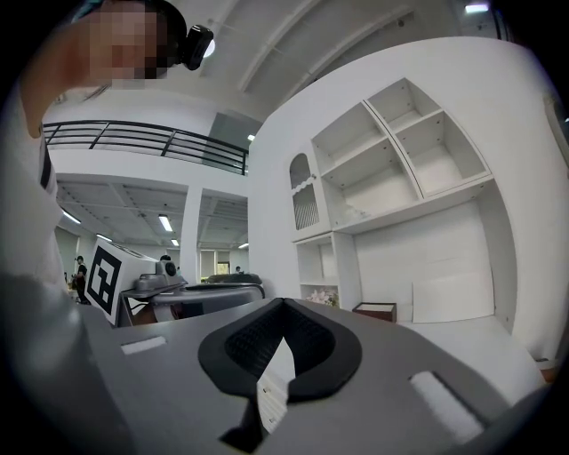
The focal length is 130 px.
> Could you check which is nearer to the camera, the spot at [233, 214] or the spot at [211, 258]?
spot at [233, 214]
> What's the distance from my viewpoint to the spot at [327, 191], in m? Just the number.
0.72
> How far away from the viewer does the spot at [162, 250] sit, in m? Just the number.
4.31
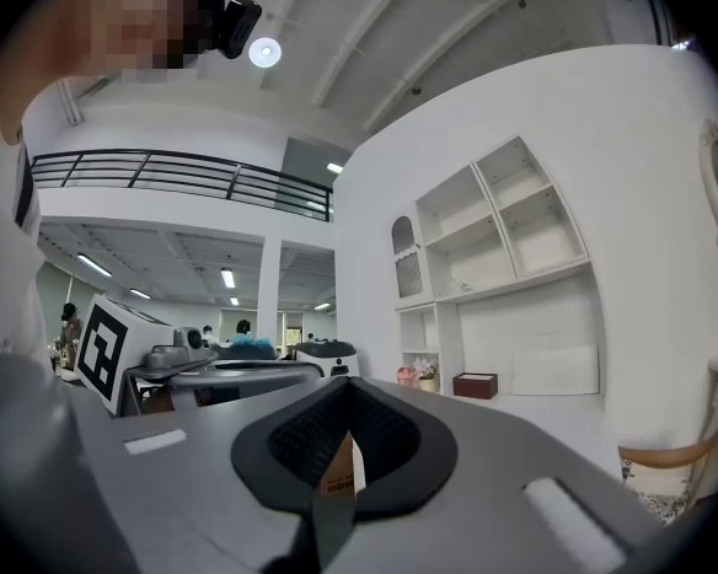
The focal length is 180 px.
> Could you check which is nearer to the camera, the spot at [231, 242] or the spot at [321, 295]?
spot at [231, 242]
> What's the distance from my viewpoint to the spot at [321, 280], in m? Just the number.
4.30
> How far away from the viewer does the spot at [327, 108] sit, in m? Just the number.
3.01
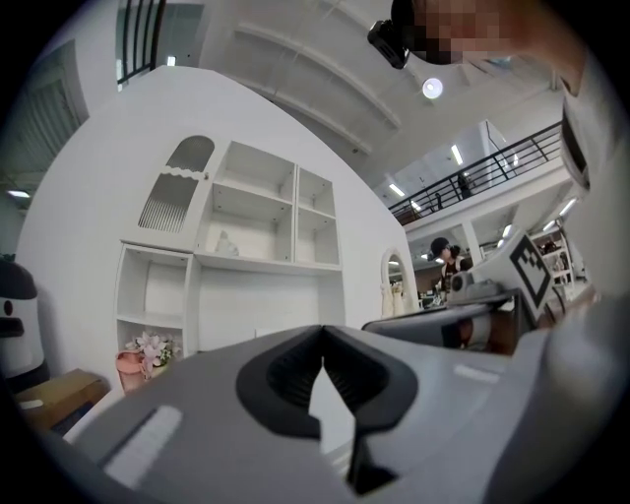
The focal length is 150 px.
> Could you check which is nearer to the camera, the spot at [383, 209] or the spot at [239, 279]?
spot at [239, 279]
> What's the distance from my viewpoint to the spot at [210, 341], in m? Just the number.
0.56
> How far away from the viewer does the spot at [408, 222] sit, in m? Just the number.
3.99
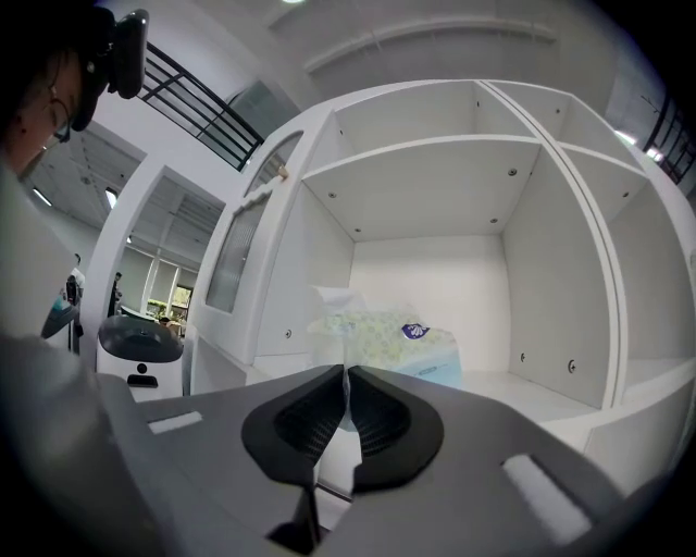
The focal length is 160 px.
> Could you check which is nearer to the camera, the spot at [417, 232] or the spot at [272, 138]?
spot at [417, 232]
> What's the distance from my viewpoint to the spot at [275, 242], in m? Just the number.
0.23
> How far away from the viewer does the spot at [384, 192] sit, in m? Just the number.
0.28
